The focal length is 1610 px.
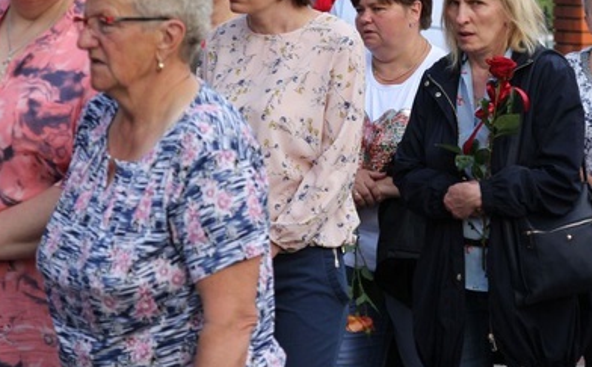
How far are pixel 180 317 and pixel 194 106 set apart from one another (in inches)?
17.6

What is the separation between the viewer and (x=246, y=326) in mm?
3333

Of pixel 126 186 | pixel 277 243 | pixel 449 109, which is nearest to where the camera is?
pixel 126 186

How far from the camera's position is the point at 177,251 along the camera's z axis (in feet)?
10.9

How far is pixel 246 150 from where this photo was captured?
3.39m

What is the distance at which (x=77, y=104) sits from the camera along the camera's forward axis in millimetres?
3806

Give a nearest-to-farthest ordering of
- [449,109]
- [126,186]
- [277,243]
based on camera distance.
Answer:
[126,186]
[277,243]
[449,109]

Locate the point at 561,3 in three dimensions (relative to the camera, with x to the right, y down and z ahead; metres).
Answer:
(2.02, -1.37, 12.20)

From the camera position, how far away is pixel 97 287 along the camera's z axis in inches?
130

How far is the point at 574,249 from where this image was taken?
5.19m

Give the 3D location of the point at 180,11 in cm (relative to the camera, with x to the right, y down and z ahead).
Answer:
(-25, -37, 348)

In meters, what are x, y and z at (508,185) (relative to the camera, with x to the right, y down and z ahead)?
(0.68, 0.00, 5.18)

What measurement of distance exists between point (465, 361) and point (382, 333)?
815 millimetres

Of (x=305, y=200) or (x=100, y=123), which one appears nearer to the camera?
(x=100, y=123)

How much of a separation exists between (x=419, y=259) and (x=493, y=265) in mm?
401

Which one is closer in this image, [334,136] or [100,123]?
[100,123]

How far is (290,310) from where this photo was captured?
4628 mm

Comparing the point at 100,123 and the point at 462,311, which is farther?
the point at 462,311

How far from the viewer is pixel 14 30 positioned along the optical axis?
3.96 meters

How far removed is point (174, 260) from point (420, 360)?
2446mm

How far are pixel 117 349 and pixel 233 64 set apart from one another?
1667 mm

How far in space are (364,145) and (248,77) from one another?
54.5 inches

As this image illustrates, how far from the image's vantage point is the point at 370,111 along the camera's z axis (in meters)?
6.17
